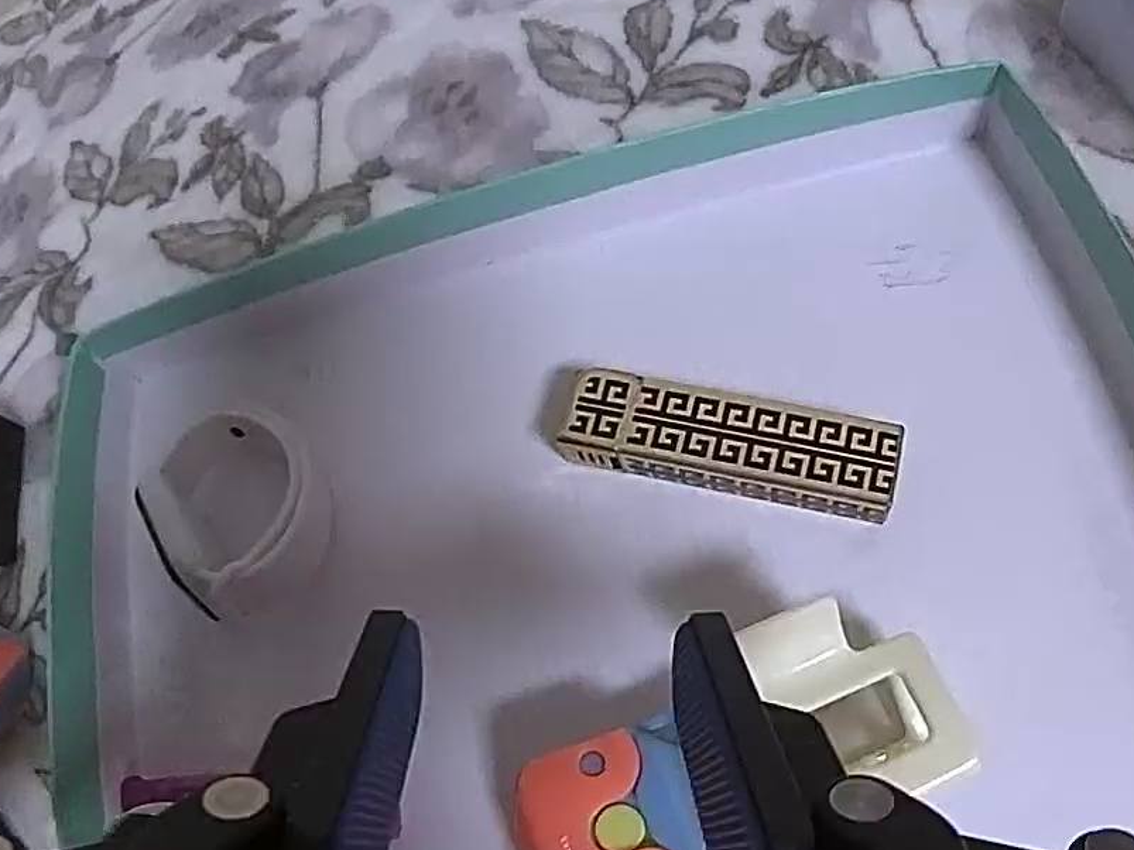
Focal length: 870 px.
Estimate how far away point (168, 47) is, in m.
0.35
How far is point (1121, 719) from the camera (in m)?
0.16
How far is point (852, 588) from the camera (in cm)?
18.9
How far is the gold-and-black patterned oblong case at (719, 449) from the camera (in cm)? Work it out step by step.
Actual size ≈ 2.3 cm
Opposite edges: (712, 490), (730, 391)
Size in the image = √((730 − 712)² + (490 − 391)²) = 101 px
Depth = focal length × actual size / size in the image = 870 × 2.3 / 101 = 19.8 cm
